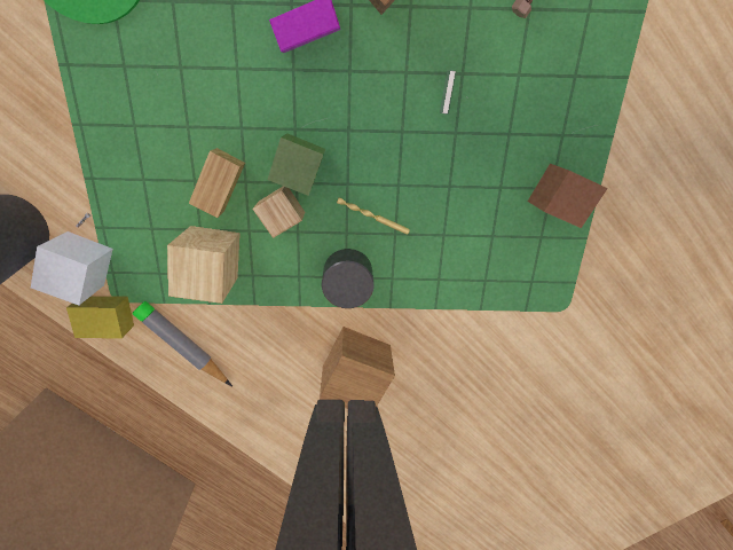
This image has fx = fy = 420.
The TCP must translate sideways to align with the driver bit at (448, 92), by 3.3 inches right.
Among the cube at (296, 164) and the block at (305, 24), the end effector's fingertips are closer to the cube.
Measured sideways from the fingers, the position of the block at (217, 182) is 4.4 inches left.
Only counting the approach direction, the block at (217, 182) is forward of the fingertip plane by 11.1 inches.
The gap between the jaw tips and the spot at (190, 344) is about 14.7 inches.
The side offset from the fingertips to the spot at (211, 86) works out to 4.5 inches left.
